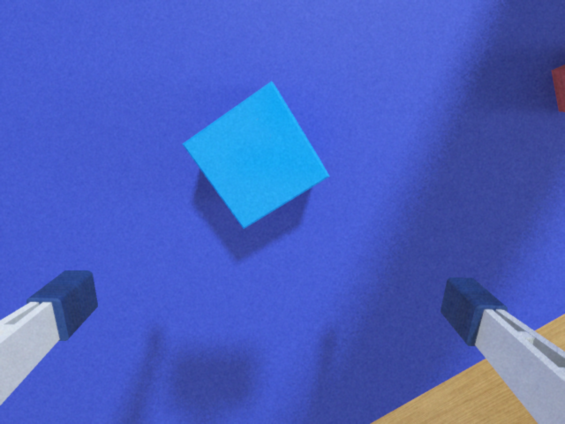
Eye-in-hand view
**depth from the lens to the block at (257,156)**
about 14.8 centimetres

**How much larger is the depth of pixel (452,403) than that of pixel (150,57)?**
about 110.7 centimetres

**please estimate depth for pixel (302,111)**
about 18.9 centimetres

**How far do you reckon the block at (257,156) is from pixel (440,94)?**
about 11.7 centimetres

